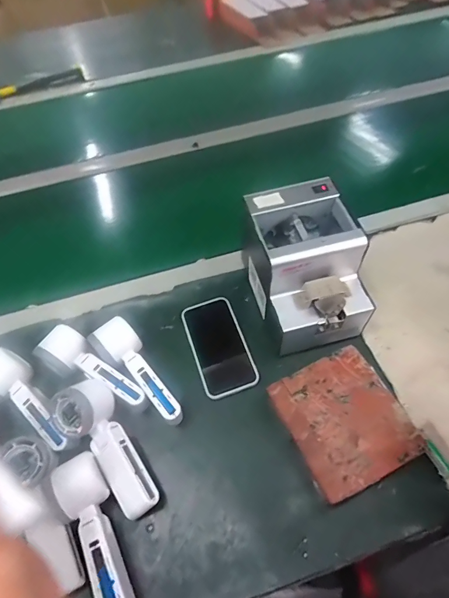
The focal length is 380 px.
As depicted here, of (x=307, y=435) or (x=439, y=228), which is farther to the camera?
(x=439, y=228)

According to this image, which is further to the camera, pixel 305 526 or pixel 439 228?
pixel 439 228

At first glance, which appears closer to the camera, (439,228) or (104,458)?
(104,458)

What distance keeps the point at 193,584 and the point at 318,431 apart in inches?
8.08

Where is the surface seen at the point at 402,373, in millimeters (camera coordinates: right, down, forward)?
(236, 100, 500)

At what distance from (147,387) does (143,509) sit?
0.133m

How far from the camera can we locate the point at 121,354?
1.626 ft

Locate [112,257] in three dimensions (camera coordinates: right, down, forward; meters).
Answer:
(-0.287, -0.107, 0.961)

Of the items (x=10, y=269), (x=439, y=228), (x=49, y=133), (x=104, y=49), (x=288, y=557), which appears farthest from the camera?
(x=104, y=49)

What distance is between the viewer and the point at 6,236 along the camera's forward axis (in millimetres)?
850

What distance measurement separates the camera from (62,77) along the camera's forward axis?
100.0 cm

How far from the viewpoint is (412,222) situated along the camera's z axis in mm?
637

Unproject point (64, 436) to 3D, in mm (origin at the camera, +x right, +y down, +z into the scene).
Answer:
(-186, 161, 437)

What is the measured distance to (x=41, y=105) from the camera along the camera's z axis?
0.995 m

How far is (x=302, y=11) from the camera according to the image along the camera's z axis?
3.528ft

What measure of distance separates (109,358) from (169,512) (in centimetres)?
19.7

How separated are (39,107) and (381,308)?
99.3 centimetres

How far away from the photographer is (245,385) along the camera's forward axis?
0.495 meters

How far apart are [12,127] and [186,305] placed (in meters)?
0.804

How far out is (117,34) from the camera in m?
1.383

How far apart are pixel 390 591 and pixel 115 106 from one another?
49.64 inches

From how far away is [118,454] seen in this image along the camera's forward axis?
16.78 inches

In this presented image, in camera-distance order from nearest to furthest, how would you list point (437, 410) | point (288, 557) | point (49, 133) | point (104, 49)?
point (288, 557)
point (437, 410)
point (49, 133)
point (104, 49)
